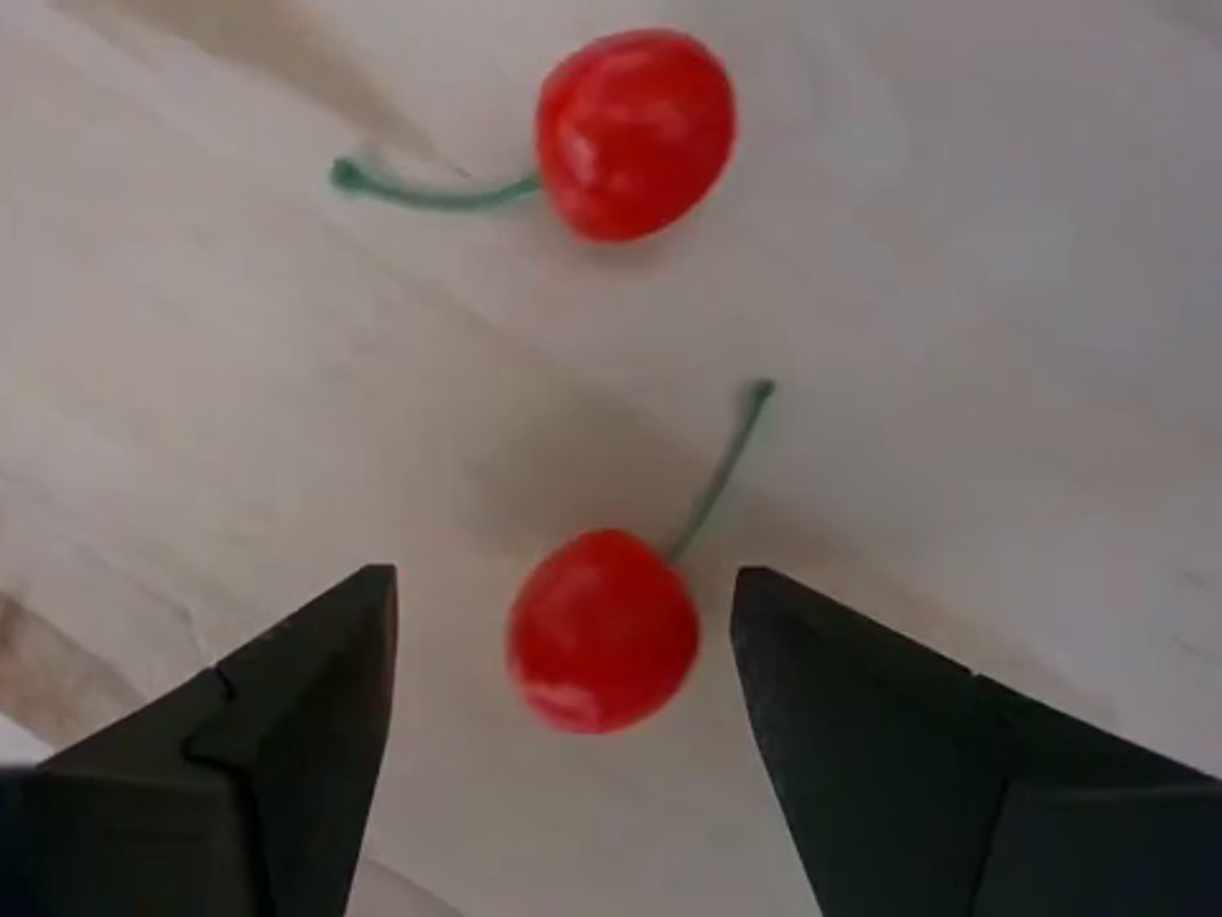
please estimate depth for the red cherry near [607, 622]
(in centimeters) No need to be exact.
Roughly 10 cm.

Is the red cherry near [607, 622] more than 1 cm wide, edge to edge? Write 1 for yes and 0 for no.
1

